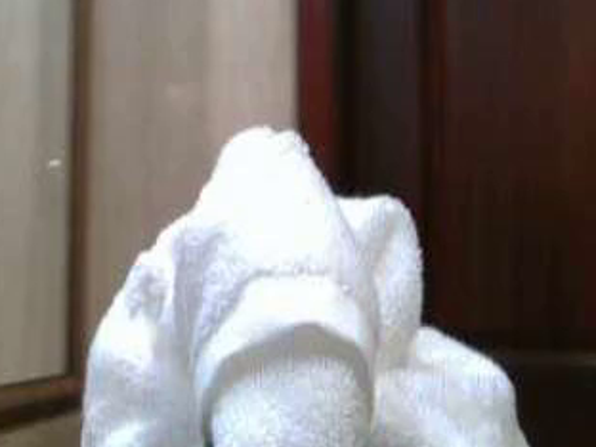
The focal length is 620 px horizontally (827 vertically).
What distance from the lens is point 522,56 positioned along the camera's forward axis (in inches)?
41.96

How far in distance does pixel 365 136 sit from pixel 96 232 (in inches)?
20.49

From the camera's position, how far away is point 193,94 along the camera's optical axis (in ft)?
3.798

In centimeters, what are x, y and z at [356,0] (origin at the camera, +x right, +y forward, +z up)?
(10.3, 115.1, 30.1)

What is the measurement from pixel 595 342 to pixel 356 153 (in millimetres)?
446

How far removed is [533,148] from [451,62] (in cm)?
17.3

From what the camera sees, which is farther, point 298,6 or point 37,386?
point 298,6

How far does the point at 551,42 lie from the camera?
105.3cm

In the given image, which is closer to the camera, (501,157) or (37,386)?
(37,386)

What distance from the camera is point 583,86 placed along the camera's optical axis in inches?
40.72

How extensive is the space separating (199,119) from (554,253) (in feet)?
2.061

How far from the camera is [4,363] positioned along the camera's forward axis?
3.987ft

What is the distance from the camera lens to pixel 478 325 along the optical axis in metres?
1.060

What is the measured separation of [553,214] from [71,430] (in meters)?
0.843

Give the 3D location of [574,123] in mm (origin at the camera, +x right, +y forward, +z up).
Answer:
(435, 1035, 118)

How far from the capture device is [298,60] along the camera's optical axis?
1.061 m

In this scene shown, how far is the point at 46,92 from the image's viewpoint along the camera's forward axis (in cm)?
125.0

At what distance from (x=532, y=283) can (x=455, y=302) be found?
12.0 centimetres

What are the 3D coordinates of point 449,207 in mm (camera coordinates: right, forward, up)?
(254, 1086, 19)

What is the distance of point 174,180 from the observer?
45.43 inches
